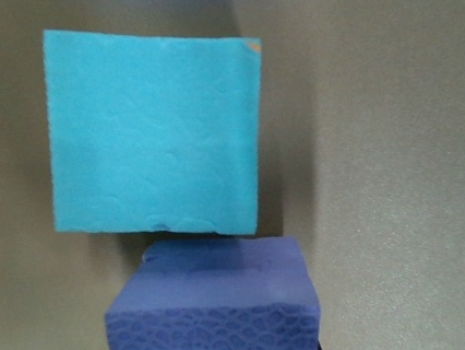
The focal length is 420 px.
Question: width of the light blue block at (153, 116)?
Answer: 6.1 cm

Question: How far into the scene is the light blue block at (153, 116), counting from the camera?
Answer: 12.5 cm

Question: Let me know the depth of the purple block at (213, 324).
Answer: 11.6 cm

